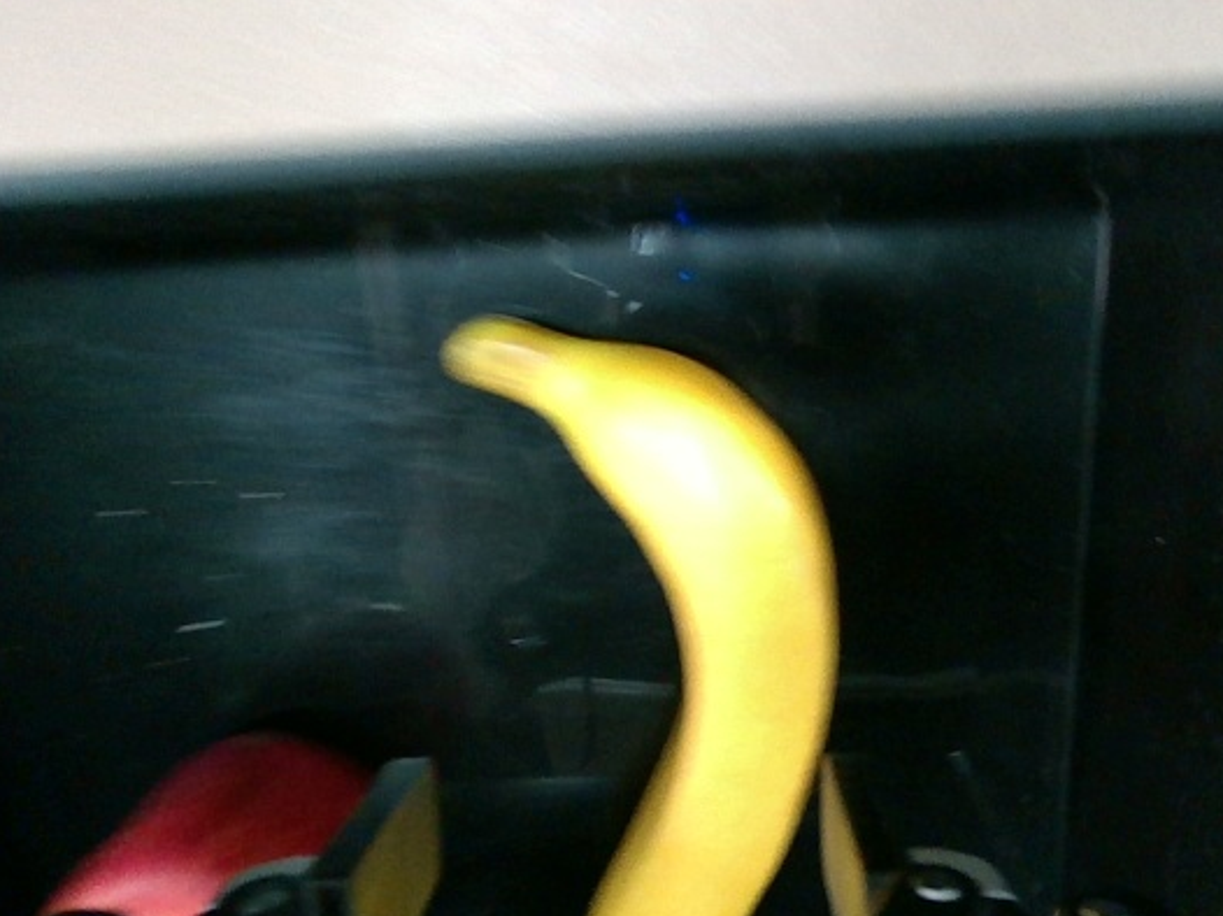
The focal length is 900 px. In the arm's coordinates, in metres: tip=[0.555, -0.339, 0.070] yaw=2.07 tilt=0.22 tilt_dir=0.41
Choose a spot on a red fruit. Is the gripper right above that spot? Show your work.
Red fruit: pixel (205, 819)
Going straight down, the gripper lands at: (654, 598)
Error right in the picture ≈ -0.105 m
Error up in the picture ≈ -0.033 m
Picture right, in the arm's axes = (cos(yaw), sin(yaw)) = (cos(2.07), sin(2.07)) = (-0.479, 0.878)
Picture up, in the arm's axes = (-sin(yaw), cos(yaw)) = (-0.878, -0.479)
Move = error right × picture right + error up × picture up = -0.105 × (-0.479, 0.878) + (-0.033) × (-0.878, -0.479) = (0.079, -0.076) m
Goal = tip + move = (0.555, -0.339) + (0.079, -0.076) = (0.634, -0.415) m
Length of the move = √(0.079² + (-0.076)²) = 0.110 m
Lined up (within 0.02 m)? 0.110 ≥ 0.02, so no
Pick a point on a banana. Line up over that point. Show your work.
Banana: pixel (717, 656)
Going straight down, the gripper lands at: (654, 598)
Error right in the picture ≈ 0.016 m
Error up in the picture ≈ 0.004 m
Picture right, in the arm's axes = (cos(yaw), sin(yaw)) = (cos(2.07), sin(2.07)) = (-0.479, 0.878)
Picture up, in the arm's axes = (-sin(yaw), cos(yaw)) = (-0.878, -0.479)
Move = error right × picture right + error up × picture up = 0.016 × (-0.479, 0.878) + 0.004 × (-0.878, -0.479) = (-0.011, 0.012) m
Goal = tip + move = (0.555, -0.339) + (-0.011, 0.012) = (0.544, -0.327) m
Length of the move = √((-0.011)² + 0.012²) = 0.016 m
Lined up before moving (within 0.02 m)? 0.016 < 0.02, so yes
